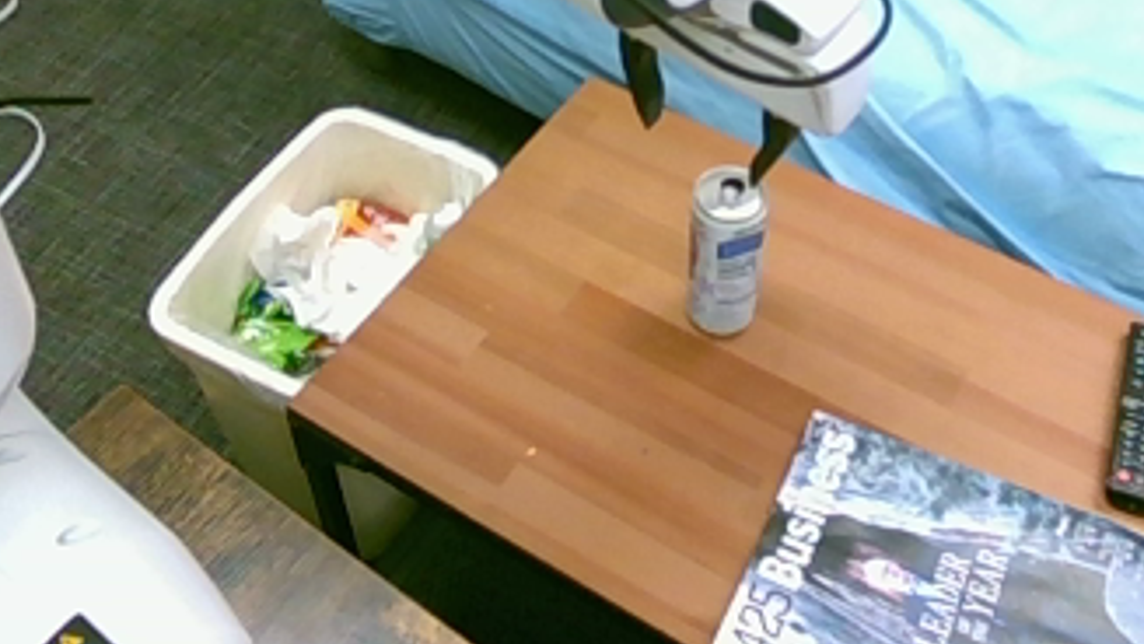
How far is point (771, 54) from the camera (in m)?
0.808
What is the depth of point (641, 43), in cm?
89.6
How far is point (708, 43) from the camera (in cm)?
83.7
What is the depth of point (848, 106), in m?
0.801
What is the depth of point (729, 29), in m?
0.819
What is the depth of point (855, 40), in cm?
77.8
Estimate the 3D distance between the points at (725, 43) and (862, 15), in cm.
8.4
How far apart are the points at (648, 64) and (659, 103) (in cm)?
4.5
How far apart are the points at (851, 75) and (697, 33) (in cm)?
10.1
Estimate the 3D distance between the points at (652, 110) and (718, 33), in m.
0.128
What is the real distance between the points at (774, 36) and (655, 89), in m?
0.163
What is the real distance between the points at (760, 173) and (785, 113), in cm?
7.1
